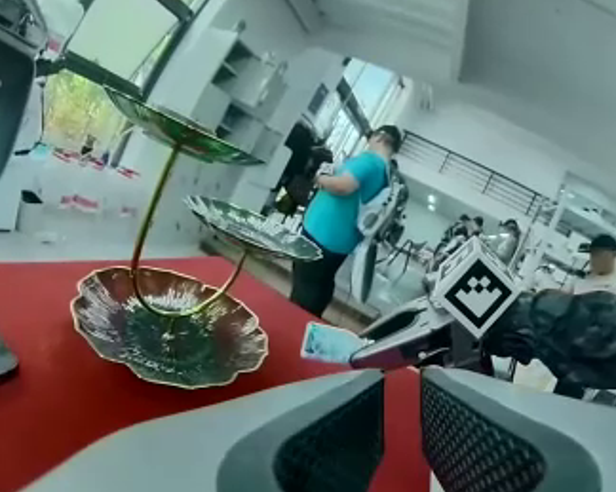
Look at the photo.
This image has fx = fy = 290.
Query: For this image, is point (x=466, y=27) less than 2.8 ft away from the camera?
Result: no
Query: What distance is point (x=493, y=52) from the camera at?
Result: 6.2 ft
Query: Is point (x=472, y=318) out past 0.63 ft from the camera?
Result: yes
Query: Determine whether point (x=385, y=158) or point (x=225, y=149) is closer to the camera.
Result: point (x=225, y=149)
